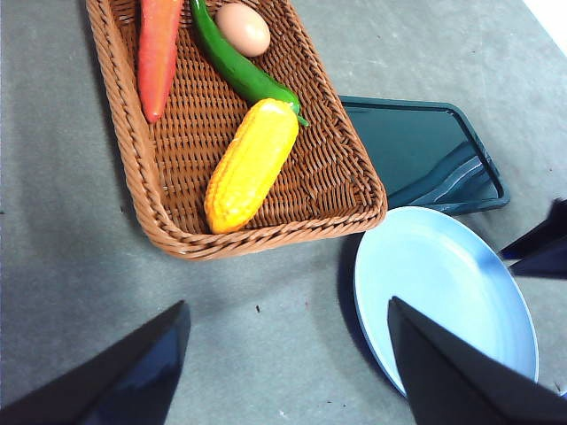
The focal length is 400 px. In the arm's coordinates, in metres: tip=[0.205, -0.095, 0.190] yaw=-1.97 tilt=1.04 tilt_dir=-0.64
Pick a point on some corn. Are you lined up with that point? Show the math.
Corn: at (250, 165)
Spot straight below the gripper: (185, 413)
Error right in the image ≈ 0.012 m
Error up in the image ≈ 0.160 m
Image right, in the arm's axes = (cos(yaw), sin(yaw)) = (cos(-1.97), sin(-1.97)) = (-0.389, -0.921)
Image up, in the arm's axes = (-sin(yaw), cos(yaw)) = (0.921, -0.389)
Move = error right · image right + error up · image up = 0.012 · (-0.389, -0.921) + 0.160 · (0.921, -0.389) = (0.143, -0.073) m
Goal = tip + move = (0.205, -0.095) + (0.143, -0.073) = (0.348, -0.168) m
Distance to move = √(0.143² + (-0.073)²) = 0.161 m
Lined up (within 0.02 m)? 0.161 ≥ 0.02, so no
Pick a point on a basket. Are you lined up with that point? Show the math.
Basket: at (177, 234)
Spot straight below the gripper: (185, 413)
Error right in the image ≈ -0.031 m
Error up in the image ≈ 0.081 m
Image right, in the arm's axes = (cos(yaw), sin(yaw)) = (cos(-1.97), sin(-1.97)) = (-0.389, -0.921)
Image up, in the arm's axes = (-sin(yaw), cos(yaw)) = (0.921, -0.389)
Move = error right · image right + error up · image up = -0.031 · (-0.389, -0.921) + 0.081 · (0.921, -0.389) = (0.087, -0.003) m
Goal = tip + move = (0.205, -0.095) + (0.087, -0.003) = (0.292, -0.098) m
Distance to move = √(0.087² + (-0.003)²) = 0.087 m
Lined up (within 0.02 m)? 0.087 ≥ 0.02, so no
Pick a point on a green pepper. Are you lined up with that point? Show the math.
Green pepper: at (232, 65)
Spot straight below the gripper: (185, 413)
Error right in the image ≈ -0.011 m (as if seen from straight overhead; perspective puts the point's pixel right of the landing spot)
Error up in the image ≈ 0.288 m
Image right, in the arm's axes = (cos(yaw), sin(yaw)) = (cos(-1.97), sin(-1.97)) = (-0.389, -0.921)
Image up, in the arm's axes = (-sin(yaw), cos(yaw)) = (0.921, -0.389)
Move = error right · image right + error up · image up = -0.011 · (-0.389, -0.921) + 0.288 · (0.921, -0.389) = (0.270, -0.102) m
Goal = tip + move = (0.205, -0.095) + (0.270, -0.102) = (0.475, -0.197) m
Distance to move = √(0.270² + (-0.102)²) = 0.289 m
Lined up (within 0.02 m)? 0.289 ≥ 0.02, so no
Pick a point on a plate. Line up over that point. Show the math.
Plate: at (444, 292)
Spot straight below the gripper: (185, 413)
Error right in the image ≈ 0.236 m
Error up in the image ≈ 0.125 m
Image right, in the arm's axes = (cos(yaw), sin(yaw)) = (cos(-1.97), sin(-1.97)) = (-0.389, -0.921)
Image up, in the arm's axes = (-sin(yaw), cos(yaw)) = (0.921, -0.389)
Move = error right · image right + error up · image up = 0.236 · (-0.389, -0.921) + 0.125 · (0.921, -0.389) = (0.023, -0.266) m
Goal = tip + move = (0.205, -0.095) + (0.023, -0.266) = (0.228, -0.361) m
Distance to move = √(0.023² + (-0.266)²) = 0.267 m
Already lined up (within 0.02 m)? 0.267 ≥ 0.02, so no
